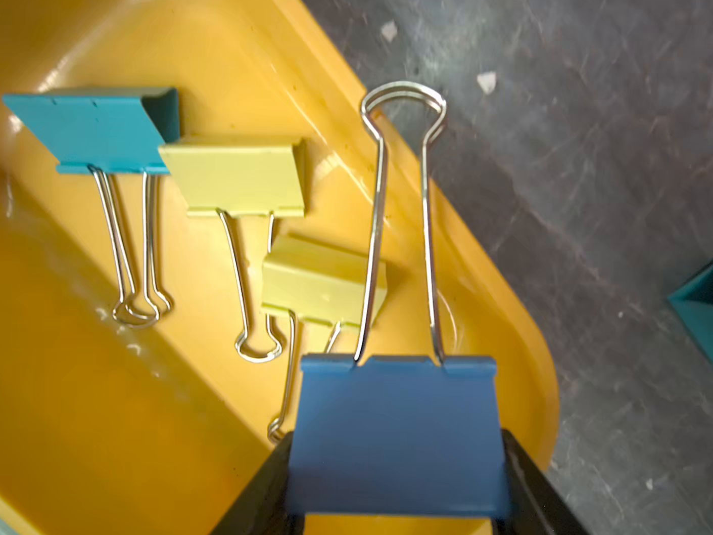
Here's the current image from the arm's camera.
Q: Turning the picture a quarter turn clockwise, is the blue clip at (x=102, y=127) then below or above the yellow clip at (x=240, y=176)?
A: above
Q: If a pan meant to centre the blue clip at (x=102, y=127) went the wrong way, which edge of the view would the blue clip at (x=102, y=127) drift toward, left or right?
A: left
Q: Measuring sideways from the yellow clip at (x=240, y=176), which edge of the frame, left or right, could a ruler reach only in the longest distance?
A: right
